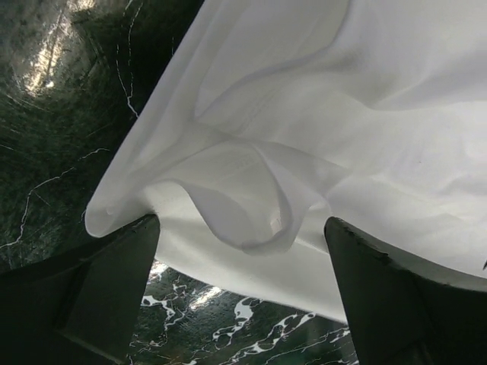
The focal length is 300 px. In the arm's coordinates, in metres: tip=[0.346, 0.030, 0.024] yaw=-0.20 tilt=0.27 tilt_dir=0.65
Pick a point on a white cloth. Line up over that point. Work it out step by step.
White cloth: pixel (294, 113)
Where the gripper would land: (238, 211)
Gap right in the image ≈ 0.026 m
Gap up in the image ≈ 0.053 m
Image right, in the arm's axes = (cos(yaw), sin(yaw)) = (cos(-0.20), sin(-0.20)) = (0.980, -0.199)
Image up, in the arm's axes = (-sin(yaw), cos(yaw)) = (0.199, 0.980)
Move = gap right · image right + gap up · image up = 0.026 · (0.980, -0.199) + 0.053 · (0.199, 0.980) = (0.036, 0.047) m
New position = tip + move = (0.346, 0.030) + (0.036, 0.047) = (0.382, 0.077) m
Distance to move = √(0.036² + 0.047²) = 0.059 m
Already lined up (within 0.02 m)? 0.059 ≥ 0.02, so no
